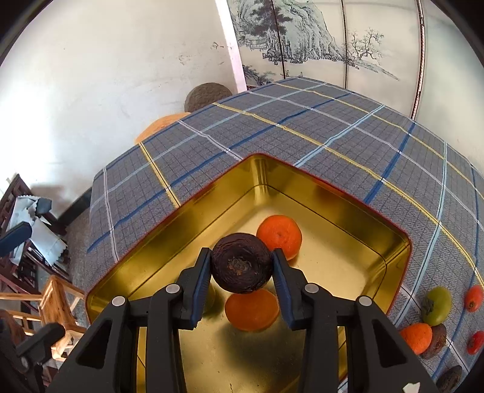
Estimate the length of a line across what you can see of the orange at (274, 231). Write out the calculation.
Physical size ≈ 3.8 cm
Opposite edges: (260, 224), (300, 245)
Size in the image = √((300 − 260)² + (245 − 224)²) = 45 px
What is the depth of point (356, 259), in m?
0.144
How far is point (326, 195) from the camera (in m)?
0.152
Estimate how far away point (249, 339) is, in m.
0.123
